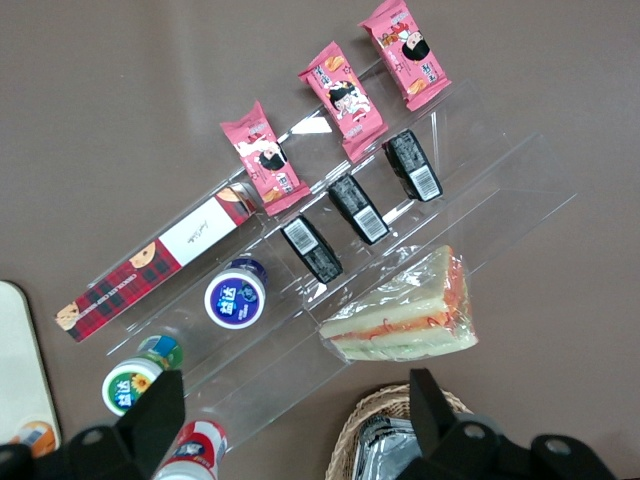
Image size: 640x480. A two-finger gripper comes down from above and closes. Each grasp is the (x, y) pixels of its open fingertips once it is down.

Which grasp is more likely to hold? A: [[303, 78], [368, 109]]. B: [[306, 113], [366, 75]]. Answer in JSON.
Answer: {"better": "B", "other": "too_narrow"}

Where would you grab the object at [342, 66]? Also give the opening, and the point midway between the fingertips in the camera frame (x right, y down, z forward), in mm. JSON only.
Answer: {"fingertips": [[320, 121], [367, 89]], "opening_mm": 69, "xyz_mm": [24, -166, 470]}

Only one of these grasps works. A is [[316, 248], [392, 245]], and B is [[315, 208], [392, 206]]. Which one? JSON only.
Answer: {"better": "B", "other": "slips"}

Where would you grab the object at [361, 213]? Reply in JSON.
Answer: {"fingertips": [[336, 224], [375, 194]]}

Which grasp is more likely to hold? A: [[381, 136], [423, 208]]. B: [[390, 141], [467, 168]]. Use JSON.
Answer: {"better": "A", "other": "finger_hits_object"}

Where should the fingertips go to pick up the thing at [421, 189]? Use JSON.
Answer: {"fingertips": [[409, 126], [409, 208]]}

